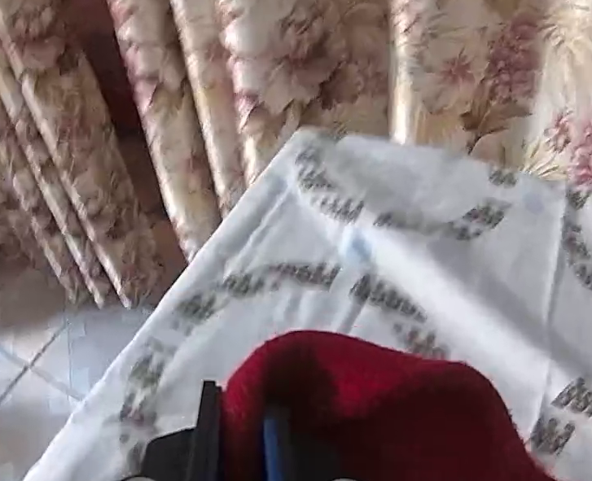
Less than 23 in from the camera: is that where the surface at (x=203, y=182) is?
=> nope
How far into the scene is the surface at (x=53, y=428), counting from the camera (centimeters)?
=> It's 98.8 cm away.
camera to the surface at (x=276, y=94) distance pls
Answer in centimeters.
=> 55.7 cm or so.
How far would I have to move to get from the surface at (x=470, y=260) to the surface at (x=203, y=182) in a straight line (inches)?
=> Just about 21.2 in.
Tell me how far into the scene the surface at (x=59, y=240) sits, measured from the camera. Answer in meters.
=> The camera is 1.068 m from the surface at (x=59, y=240).
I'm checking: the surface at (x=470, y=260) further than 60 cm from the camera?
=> nope
